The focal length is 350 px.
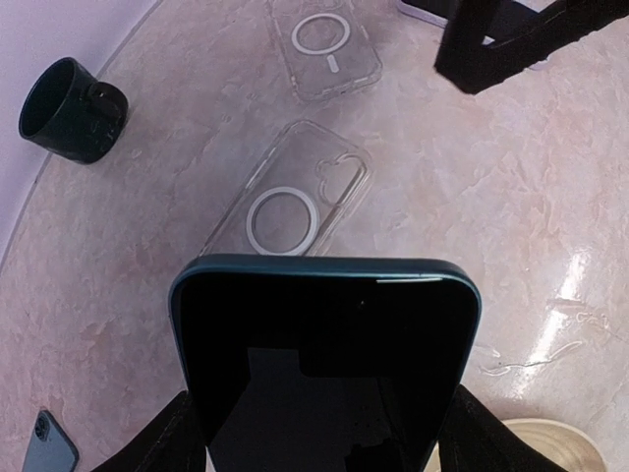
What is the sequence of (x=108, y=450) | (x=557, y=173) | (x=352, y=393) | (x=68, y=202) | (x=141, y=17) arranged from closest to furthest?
(x=352, y=393) < (x=557, y=173) < (x=108, y=450) < (x=68, y=202) < (x=141, y=17)

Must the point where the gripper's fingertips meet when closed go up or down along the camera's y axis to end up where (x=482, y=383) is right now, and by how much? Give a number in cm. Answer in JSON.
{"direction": "down", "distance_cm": 5.0}

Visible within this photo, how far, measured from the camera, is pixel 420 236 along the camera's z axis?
0.766ft

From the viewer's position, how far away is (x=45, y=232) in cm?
31.1

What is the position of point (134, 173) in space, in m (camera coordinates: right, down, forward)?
(-0.172, -0.060, 0.296)

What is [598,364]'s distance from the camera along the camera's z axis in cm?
18.6

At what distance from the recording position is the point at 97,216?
0.972 ft

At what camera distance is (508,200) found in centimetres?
22.5

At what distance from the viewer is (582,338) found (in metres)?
0.19

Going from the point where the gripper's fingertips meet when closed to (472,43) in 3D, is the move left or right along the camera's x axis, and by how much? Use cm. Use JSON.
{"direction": "right", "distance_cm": 4.2}

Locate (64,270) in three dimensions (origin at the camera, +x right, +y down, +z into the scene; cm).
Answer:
(-26.0, 3.5, 29.4)

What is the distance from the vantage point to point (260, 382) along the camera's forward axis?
0.08 metres

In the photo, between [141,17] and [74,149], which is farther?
[141,17]

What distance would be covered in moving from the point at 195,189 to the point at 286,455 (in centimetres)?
23.2

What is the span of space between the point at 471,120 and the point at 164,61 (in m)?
0.31

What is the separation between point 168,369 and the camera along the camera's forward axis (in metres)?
0.25

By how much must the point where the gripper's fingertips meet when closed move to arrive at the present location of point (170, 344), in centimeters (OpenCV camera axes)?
(-11.8, 3.6, 16.0)

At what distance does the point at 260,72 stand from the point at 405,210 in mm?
180

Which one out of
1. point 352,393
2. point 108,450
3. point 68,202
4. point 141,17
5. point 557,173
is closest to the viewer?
point 352,393

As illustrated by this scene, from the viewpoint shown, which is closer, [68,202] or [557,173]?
[557,173]

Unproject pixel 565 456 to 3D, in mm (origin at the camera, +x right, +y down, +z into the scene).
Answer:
(182, 160, 170)

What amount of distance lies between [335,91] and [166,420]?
0.26 m

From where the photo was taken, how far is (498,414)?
0.645 ft

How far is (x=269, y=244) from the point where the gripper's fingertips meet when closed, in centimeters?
16.9

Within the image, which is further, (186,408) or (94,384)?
(94,384)

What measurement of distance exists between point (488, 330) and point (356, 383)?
0.566 ft

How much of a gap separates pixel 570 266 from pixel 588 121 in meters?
0.13
